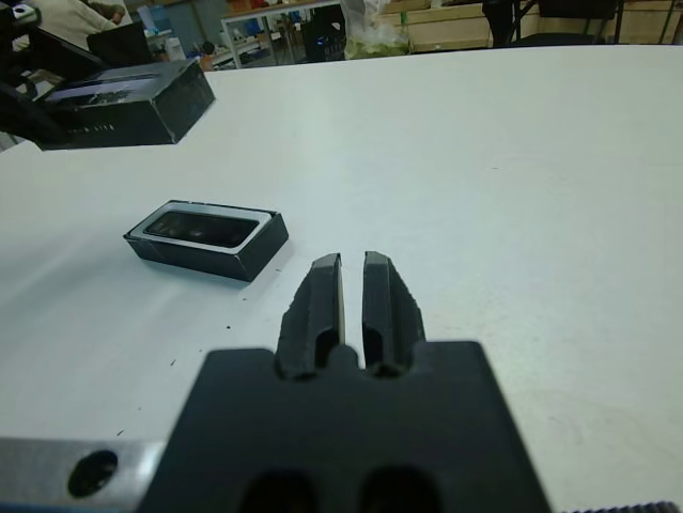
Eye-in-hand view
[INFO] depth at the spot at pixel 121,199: 13.2 inches
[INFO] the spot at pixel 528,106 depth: 13.0 inches
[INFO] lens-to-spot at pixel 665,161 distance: 8.4 inches
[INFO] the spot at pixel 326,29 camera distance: 130.8 inches
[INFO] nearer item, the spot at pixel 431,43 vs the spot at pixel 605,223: the spot at pixel 605,223
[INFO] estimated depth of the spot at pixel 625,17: 65.2 inches
